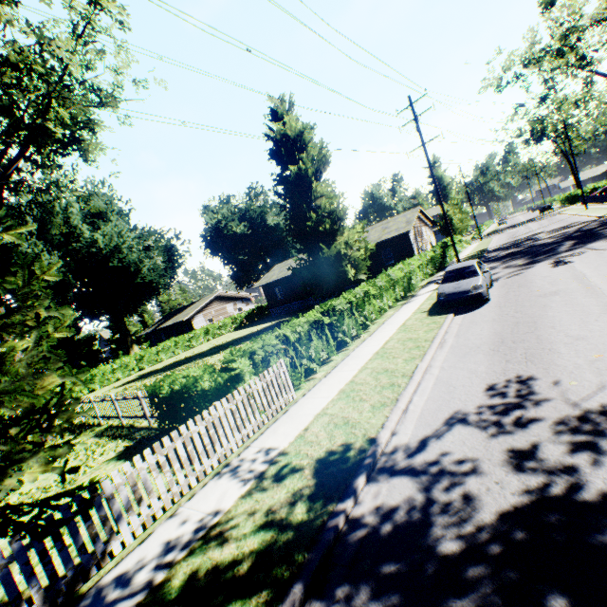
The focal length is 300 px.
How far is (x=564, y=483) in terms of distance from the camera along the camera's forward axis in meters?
3.69

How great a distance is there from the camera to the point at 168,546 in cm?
477

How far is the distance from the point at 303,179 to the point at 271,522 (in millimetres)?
27537

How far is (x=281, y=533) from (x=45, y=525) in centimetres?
345

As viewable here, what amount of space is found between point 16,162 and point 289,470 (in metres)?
20.1

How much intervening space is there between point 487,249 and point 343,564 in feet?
114

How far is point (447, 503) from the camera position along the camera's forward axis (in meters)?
3.97

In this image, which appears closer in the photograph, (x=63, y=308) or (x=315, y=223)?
(x=63, y=308)

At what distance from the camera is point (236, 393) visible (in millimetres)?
7602

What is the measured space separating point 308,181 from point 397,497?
89.7 ft

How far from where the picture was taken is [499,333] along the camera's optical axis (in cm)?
896

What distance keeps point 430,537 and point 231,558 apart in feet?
8.62

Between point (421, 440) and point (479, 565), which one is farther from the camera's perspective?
point (421, 440)

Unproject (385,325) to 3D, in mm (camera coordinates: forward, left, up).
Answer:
(14195, -3837, -1042)

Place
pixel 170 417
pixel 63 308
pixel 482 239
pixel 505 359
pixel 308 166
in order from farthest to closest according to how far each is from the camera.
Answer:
pixel 482 239
pixel 308 166
pixel 170 417
pixel 505 359
pixel 63 308

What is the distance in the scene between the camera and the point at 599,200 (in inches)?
1608

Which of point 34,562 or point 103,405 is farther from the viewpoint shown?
point 103,405

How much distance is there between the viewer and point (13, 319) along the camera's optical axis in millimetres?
5055

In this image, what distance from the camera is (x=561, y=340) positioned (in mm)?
7215

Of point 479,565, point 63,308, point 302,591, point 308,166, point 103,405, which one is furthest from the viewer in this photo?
point 308,166

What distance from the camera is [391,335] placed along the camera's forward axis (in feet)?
40.3

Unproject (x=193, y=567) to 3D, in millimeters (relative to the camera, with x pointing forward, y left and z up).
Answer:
(4199, 1529, -3655)

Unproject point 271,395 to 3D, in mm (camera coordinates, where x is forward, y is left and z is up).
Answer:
(8531, 893, -2573)
